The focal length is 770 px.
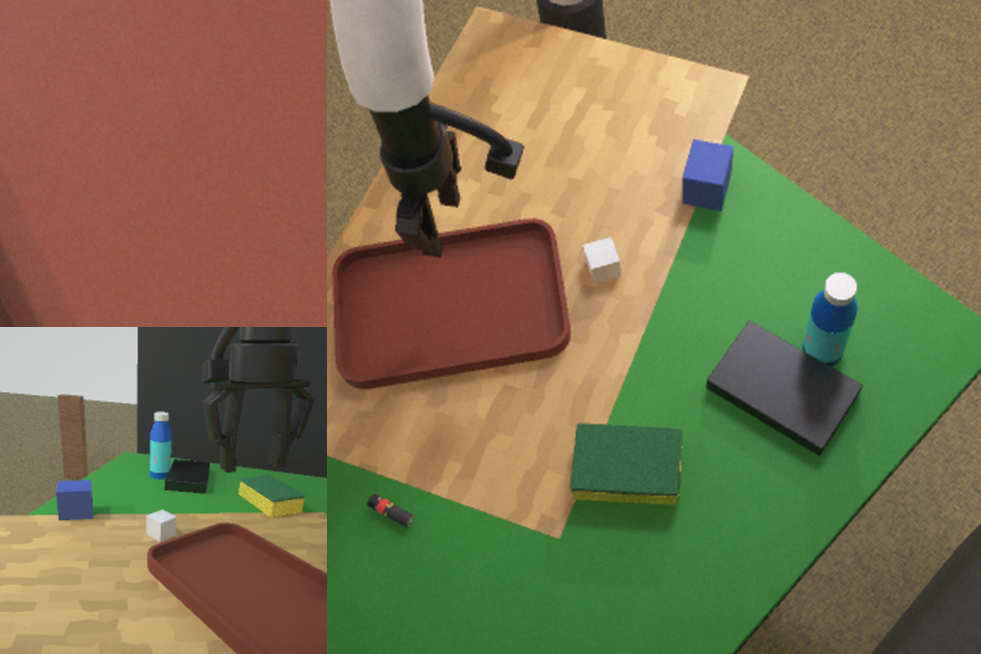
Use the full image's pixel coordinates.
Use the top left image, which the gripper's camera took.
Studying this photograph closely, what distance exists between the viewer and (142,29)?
240 millimetres

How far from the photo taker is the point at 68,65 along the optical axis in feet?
0.794

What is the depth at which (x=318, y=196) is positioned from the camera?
263 millimetres

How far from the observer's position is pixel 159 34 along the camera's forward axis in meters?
0.241
